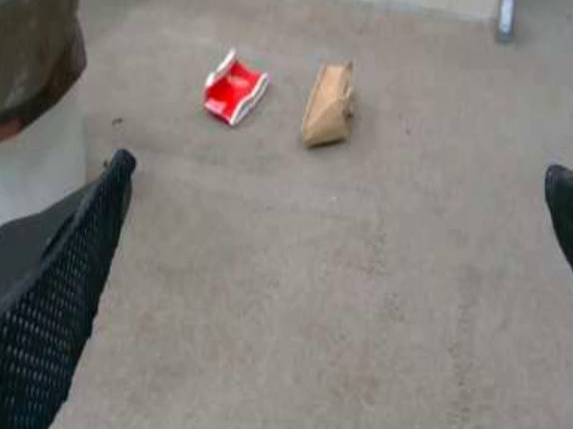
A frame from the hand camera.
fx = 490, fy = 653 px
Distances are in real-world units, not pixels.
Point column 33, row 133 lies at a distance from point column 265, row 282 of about 321 mm.
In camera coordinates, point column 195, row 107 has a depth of 961 mm.
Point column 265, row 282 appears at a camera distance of 645 mm.
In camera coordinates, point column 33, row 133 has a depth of 614 mm.
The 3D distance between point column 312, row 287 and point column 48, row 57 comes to 387 mm.
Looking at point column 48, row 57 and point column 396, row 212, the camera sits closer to point column 48, row 57.
